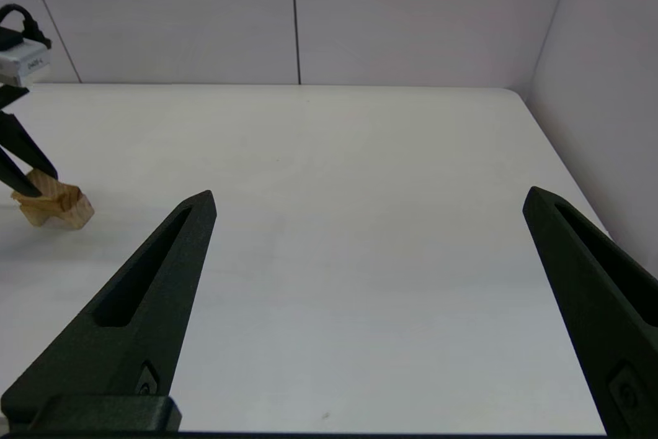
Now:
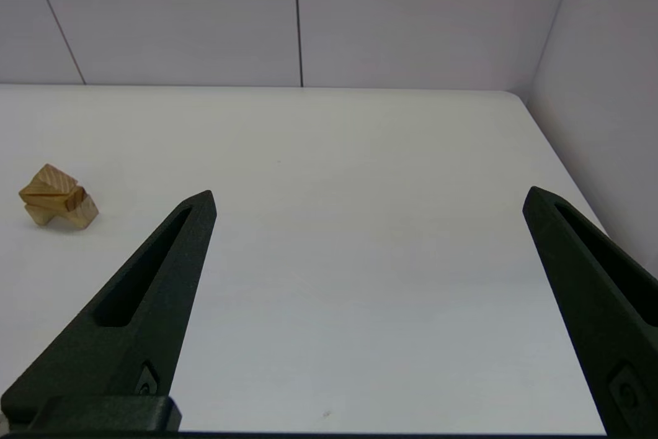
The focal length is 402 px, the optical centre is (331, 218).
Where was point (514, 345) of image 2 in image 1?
[515, 346]
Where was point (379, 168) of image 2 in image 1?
[378, 167]
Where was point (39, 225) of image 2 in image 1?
[34, 226]
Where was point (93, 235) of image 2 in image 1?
[89, 236]
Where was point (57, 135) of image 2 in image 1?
[52, 134]
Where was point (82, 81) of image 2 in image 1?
[78, 79]
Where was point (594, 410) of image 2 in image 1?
[594, 411]
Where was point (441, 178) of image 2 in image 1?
[441, 177]
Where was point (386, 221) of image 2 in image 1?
[385, 221]
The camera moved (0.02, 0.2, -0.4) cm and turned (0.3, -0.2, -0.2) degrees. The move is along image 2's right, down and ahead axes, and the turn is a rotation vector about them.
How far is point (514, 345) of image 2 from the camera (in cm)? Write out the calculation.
Match in image 1: (515, 346)
Lens distortion: small
Without the rotation = (515, 346) rotated by (-0.3, 0.2, 0.2) degrees = (517, 349)
Parallax in y = 349 - 345 = 4 px, too small to triangulate
Depth by eye ≈ 33.0 cm
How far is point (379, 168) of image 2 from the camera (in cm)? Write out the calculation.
Match in image 1: (378, 167)
Lens distortion: small
Without the rotation = (378, 167) rotated by (-0.3, 0.2, 0.2) degrees = (380, 169)
Parallax in x = 380 - 379 = 1 px, too small to triangulate
Depth by eye ≈ 52.2 cm
